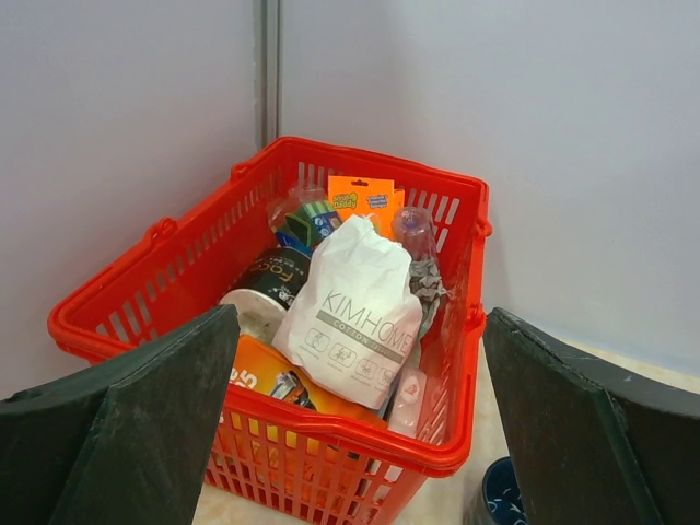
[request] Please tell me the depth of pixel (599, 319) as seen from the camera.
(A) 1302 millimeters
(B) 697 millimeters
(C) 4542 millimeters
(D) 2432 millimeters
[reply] (B)
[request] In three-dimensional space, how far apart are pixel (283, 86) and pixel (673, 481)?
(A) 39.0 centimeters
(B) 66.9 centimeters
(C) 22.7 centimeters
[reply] (B)
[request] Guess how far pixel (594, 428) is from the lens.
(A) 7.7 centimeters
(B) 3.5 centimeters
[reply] (A)
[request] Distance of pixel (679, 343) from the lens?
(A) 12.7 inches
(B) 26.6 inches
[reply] (B)
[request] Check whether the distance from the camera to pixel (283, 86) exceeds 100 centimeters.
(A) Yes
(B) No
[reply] (B)
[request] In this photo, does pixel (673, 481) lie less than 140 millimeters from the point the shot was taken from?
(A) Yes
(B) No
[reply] (A)
